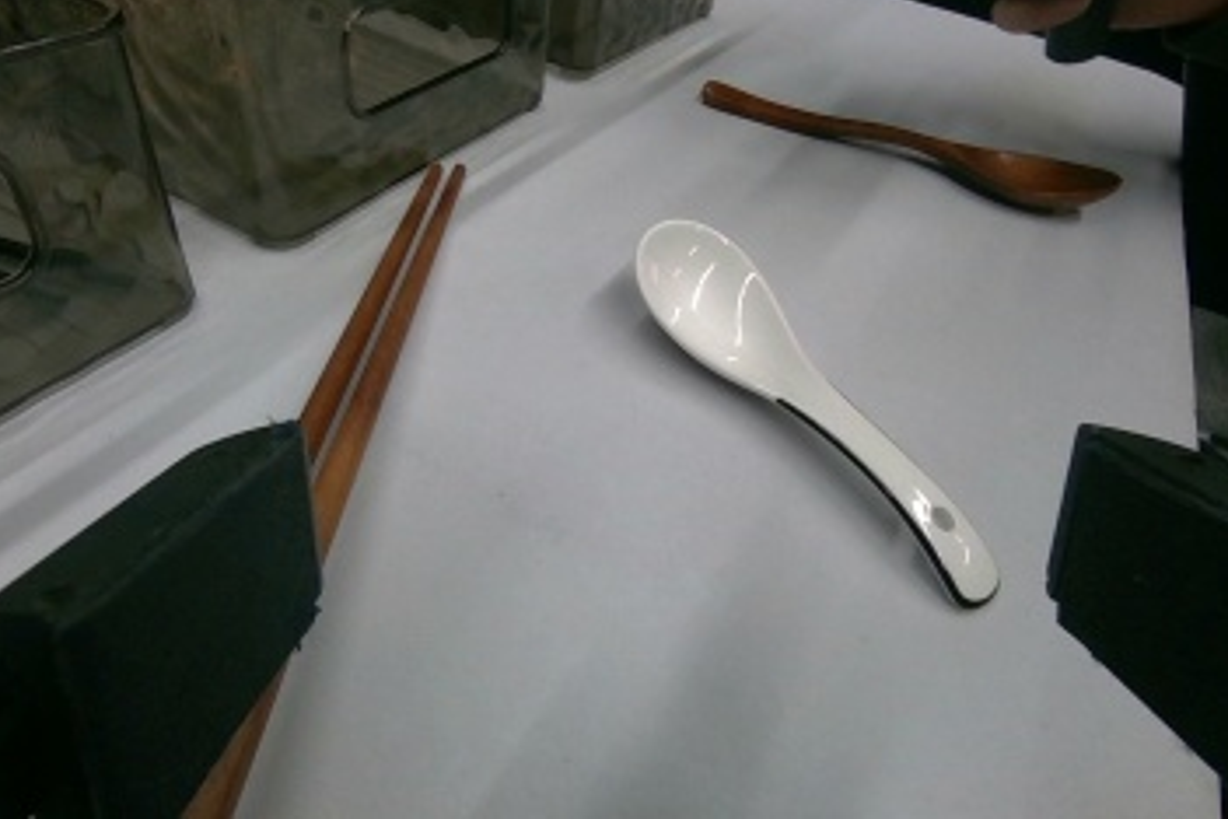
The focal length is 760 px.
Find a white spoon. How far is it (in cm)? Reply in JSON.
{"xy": [711, 302], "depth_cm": 22.3}
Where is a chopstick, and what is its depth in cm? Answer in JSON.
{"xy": [334, 456], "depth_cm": 17.1}
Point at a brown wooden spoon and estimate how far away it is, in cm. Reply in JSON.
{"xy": [1044, 183], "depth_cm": 31.8}
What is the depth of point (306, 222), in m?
0.232
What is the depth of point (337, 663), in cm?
14.8
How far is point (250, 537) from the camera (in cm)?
6.8
